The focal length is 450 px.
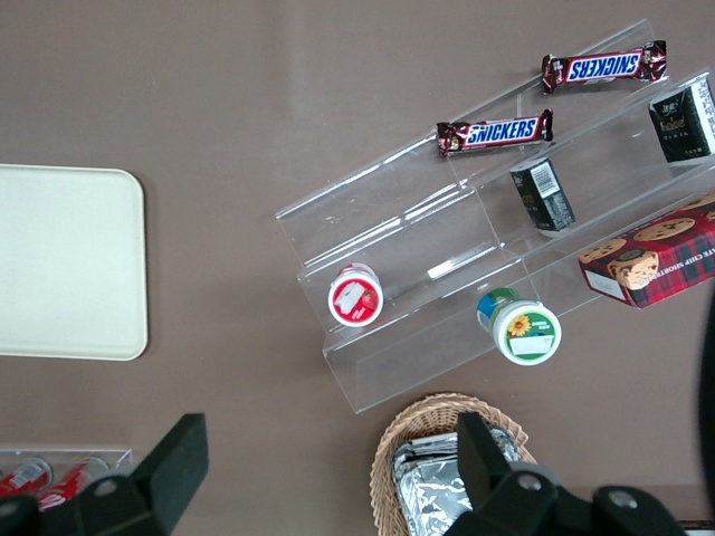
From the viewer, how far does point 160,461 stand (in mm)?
116

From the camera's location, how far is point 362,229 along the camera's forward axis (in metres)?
0.56

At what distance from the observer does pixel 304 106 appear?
0.55 metres

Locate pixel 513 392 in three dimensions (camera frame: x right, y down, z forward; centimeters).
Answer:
(20.4, 17.5, 60.8)

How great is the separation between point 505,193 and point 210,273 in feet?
1.29

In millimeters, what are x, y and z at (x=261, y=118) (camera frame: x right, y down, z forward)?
(-127, -181, 551)

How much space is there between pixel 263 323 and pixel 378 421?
0.690ft

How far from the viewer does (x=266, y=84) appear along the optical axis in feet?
1.79

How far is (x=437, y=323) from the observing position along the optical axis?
580mm

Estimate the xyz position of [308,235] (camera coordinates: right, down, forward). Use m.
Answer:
(-0.071, -0.038, 0.570)

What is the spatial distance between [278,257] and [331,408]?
0.22 meters

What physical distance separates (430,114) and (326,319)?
293 mm

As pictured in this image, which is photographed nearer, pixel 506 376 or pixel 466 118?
pixel 466 118

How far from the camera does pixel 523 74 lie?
1.764 ft

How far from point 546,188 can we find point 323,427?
0.42m

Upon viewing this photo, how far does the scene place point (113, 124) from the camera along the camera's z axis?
0.56 meters

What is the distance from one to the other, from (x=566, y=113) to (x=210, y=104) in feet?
1.43

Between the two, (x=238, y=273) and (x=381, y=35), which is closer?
(x=381, y=35)

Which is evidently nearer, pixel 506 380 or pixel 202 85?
pixel 202 85

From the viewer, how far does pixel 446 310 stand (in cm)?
58.1

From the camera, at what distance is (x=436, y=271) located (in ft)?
1.89
